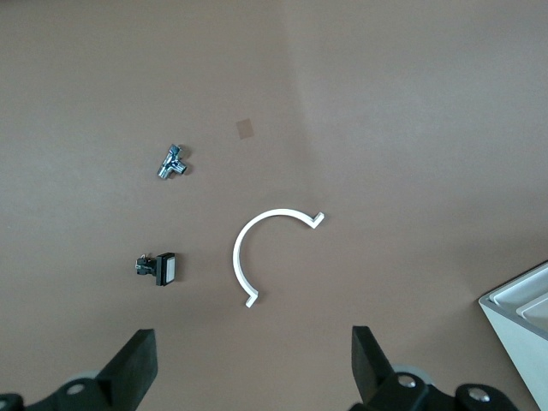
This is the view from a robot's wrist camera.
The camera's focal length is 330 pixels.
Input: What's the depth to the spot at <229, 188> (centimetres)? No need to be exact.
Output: Its depth is about 56 centimetres.
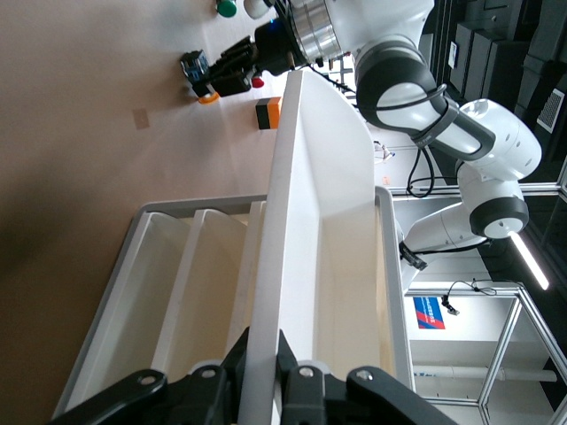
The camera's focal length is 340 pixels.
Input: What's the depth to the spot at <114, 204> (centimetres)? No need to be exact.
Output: Its depth is about 36 centimetres.
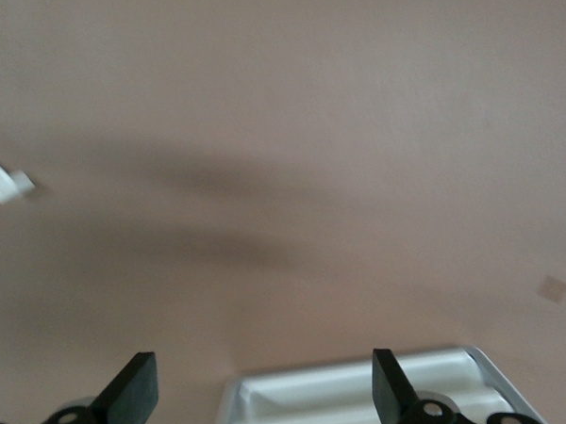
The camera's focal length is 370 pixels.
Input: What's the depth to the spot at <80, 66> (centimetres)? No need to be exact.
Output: Its depth is about 36 centimetres.
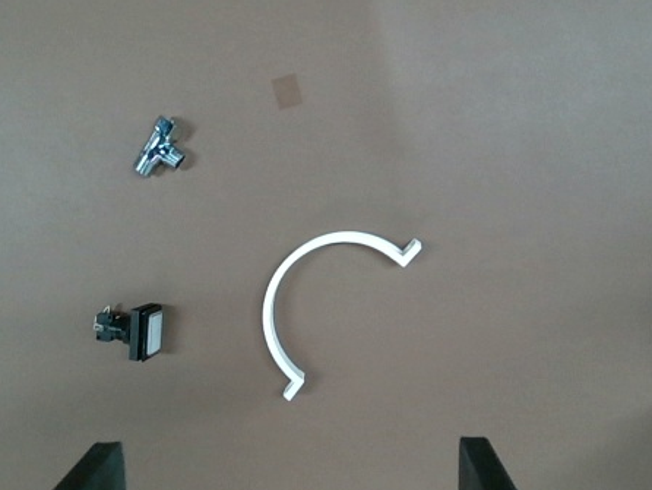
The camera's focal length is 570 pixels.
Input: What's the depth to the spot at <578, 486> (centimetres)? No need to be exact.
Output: Its depth is about 57 centimetres.
